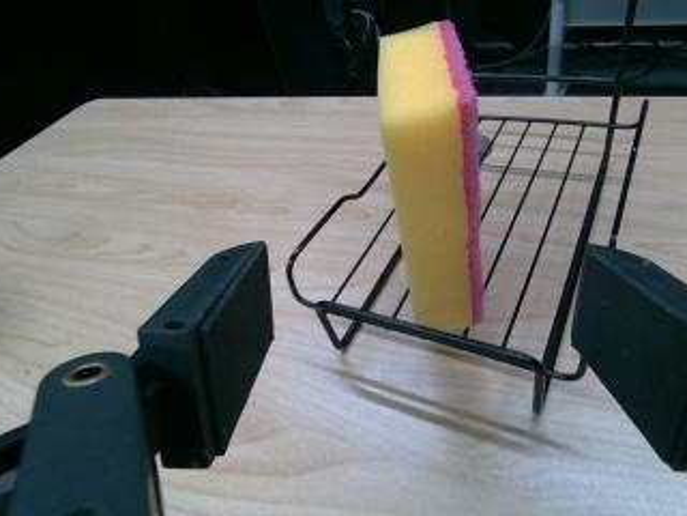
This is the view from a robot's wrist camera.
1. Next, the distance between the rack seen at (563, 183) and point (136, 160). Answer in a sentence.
The vector from the rack seen at (563, 183) to point (136, 160) has a length of 41.5 cm.
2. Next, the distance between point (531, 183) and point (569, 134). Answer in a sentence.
The vector from point (531, 183) to point (569, 134) has a length of 6.7 cm.
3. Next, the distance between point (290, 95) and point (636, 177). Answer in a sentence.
The vector from point (290, 95) to point (636, 177) has a length of 149.4 cm.
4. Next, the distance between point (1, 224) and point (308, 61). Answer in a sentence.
The vector from point (1, 224) to point (308, 61) has a length of 127.3 cm.
